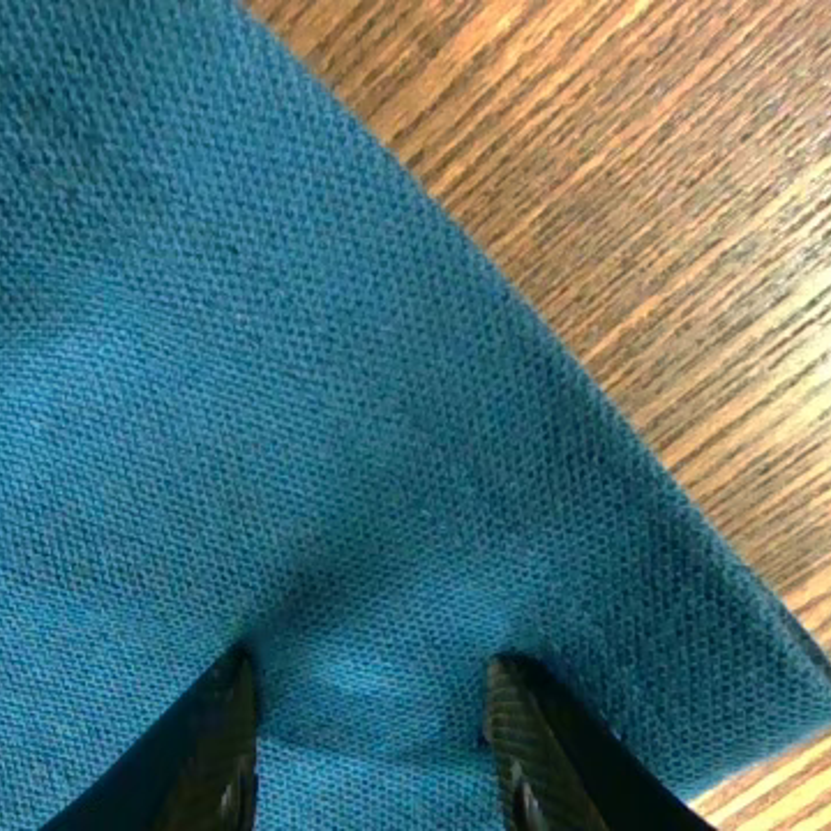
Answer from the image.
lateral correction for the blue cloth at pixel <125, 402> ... Left.
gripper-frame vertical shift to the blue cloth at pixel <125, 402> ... 1.4 inches up.
